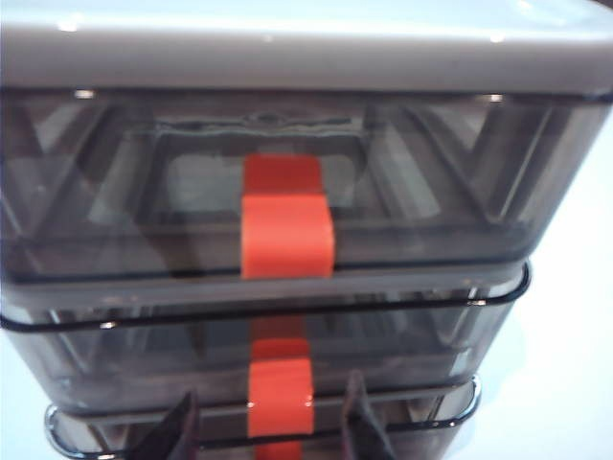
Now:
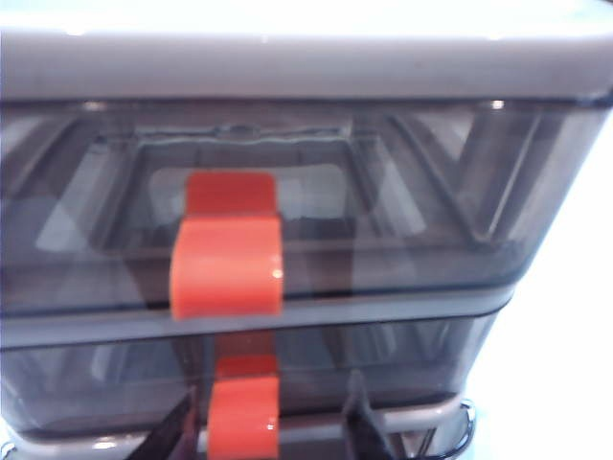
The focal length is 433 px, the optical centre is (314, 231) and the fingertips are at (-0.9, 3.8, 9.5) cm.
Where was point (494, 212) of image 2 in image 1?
[506, 196]
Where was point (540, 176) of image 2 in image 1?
[549, 163]
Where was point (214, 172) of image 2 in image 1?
[262, 153]
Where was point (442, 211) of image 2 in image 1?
[456, 195]
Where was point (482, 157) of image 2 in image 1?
[495, 146]
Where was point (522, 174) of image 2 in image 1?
[533, 161]
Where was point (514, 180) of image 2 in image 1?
[526, 167]
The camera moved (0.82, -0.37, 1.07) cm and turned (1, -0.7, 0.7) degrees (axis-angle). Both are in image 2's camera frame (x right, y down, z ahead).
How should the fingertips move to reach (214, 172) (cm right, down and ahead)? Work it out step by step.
Match in image 1: (262, 153)
Lens distortion: small
Corrected for the turn = (262, 153) rotated by (-1, 0.7, -0.7) degrees = (267, 161)
Parallax in x = 267 - 214 = 53 px
Pixels from centre = 267 - 314 = -47 px
Depth = (focal length × move right - pixels from centre × move ahead) / parallax = (433 × 0.82 - (-47) × 1.07) / 53 = (355.06 - (-50.29)) / 53 = 405.35 / 53 = 7.6 cm
Right of the camera = (x - centre x) × depth / focal length = (214 - 314) × 7.6 / 433 = -1.8 cm
Down from the camera = (y - centre y) × depth / focal length = (172 - 231) × 7.6 / 433 = -1.0 cm
Offset = (right, down, depth) - fingertips = (-1.8, -1.0, 7.6) - (-0.9, 3.8, 9.5) = (-0.9, -4.8, -1.9) cm
Between the fingers? no
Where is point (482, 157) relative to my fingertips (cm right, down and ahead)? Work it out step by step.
Match in image 1: (495, 146)
Lens distortion: small
Corrected for the turn = (495, 146) rotated by (-1, 0.7, -0.7) degrees = (500, 151)
Parallax in x = 500 - 482 = 18 px
Pixels from centre = 500 - 314 = 186 px
Depth = (focal length × move right - pixels from centre × move ahead) / parallax = (433 × 0.82 - 186 × 1.07) / 18 = (355.06 - 199.02) / 18 = 156.04 / 18 = 8.7 cm
Right of the camera = (x - centre x) × depth / focal length = (482 - 314) × 8.7 / 433 = 3.4 cm
Down from the camera = (y - centre y) × depth / focal length = (157 - 231) × 8.7 / 433 = -1.5 cm
Offset = (right, down, depth) - fingertips = (3.4, -1.5, 8.7) - (-0.9, 3.8, 9.5) = (4.3, -5.3, -0.8) cm
Between the fingers? no
